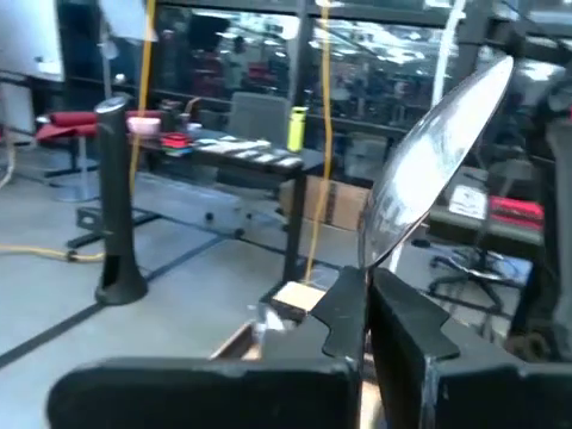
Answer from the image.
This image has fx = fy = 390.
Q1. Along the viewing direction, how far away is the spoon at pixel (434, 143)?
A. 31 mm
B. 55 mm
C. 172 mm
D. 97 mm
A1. D

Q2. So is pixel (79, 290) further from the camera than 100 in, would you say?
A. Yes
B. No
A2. B

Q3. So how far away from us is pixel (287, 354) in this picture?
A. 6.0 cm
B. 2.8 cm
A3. A

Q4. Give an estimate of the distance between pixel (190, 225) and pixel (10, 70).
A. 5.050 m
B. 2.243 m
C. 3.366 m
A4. B

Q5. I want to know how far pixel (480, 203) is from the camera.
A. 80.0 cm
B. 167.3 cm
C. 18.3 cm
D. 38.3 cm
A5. A

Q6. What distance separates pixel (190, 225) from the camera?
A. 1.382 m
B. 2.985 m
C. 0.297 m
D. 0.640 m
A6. B

